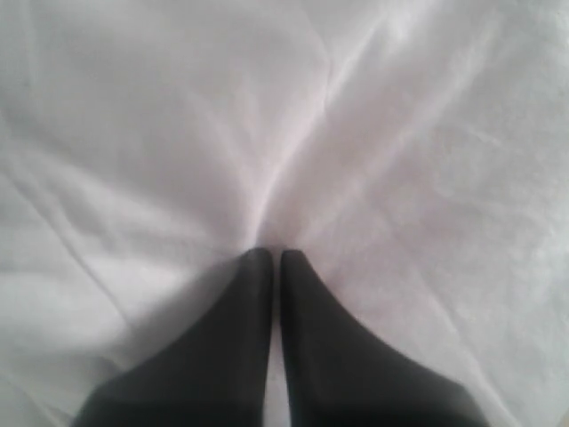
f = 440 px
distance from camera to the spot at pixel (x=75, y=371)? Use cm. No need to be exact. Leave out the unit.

12

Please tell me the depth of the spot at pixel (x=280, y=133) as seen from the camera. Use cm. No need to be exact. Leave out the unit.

13

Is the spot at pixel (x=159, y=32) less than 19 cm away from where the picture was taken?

Yes.

